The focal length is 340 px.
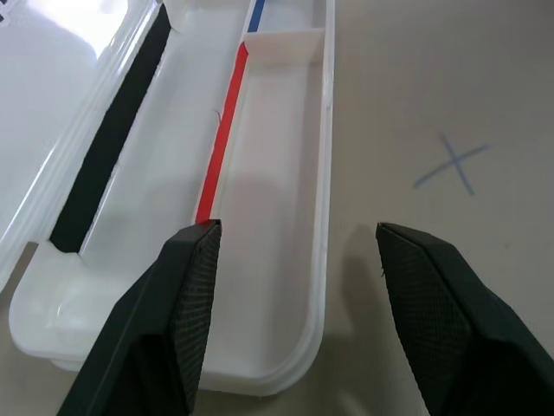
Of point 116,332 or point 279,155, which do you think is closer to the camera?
point 116,332

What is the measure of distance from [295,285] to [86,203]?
82mm

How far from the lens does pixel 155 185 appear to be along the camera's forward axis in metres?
0.132

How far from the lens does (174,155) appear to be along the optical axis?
0.138 m

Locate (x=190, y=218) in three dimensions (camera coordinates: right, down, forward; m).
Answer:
(-0.032, 0.003, 0.125)

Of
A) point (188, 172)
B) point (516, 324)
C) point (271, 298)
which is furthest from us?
point (188, 172)

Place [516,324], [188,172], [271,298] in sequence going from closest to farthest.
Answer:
[516,324] < [271,298] < [188,172]

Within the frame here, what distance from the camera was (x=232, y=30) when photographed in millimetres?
165

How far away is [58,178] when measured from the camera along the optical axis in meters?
0.111

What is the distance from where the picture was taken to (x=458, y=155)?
120 mm

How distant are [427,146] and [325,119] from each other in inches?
1.52

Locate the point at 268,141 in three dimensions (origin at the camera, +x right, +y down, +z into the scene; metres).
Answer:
(-0.003, -0.027, 0.134)

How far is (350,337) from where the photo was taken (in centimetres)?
9.3

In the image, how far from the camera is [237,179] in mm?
131

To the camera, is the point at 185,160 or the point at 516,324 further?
the point at 185,160

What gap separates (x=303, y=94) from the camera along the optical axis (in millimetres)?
143

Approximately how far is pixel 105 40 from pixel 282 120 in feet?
0.250

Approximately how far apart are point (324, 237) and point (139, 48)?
11.3 cm

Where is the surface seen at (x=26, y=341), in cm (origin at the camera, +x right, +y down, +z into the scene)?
(-7.3, 3.9, 9.9)

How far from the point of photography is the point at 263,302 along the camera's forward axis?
10.4 centimetres

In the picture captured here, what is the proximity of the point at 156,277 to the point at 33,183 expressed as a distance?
68 mm

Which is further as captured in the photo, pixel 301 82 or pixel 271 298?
pixel 301 82

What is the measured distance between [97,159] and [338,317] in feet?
0.336
